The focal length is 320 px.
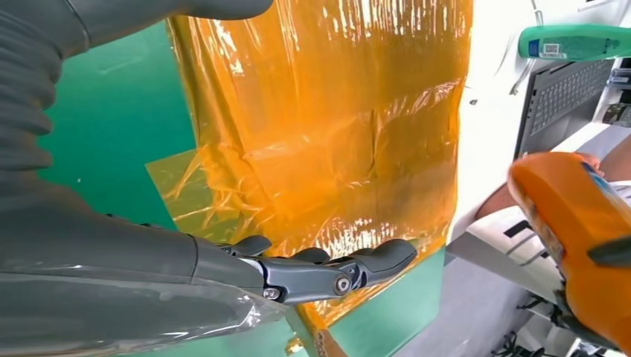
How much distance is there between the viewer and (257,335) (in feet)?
1.327

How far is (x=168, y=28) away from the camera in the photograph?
22.2 cm

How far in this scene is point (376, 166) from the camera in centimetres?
42.1

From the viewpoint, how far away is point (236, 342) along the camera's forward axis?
1.263 ft

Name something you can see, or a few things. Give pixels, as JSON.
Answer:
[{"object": "film", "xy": [320, 134]}, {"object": "bottle", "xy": [577, 224]}]

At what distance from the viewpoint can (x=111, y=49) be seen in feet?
0.675

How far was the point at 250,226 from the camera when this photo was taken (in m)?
0.331
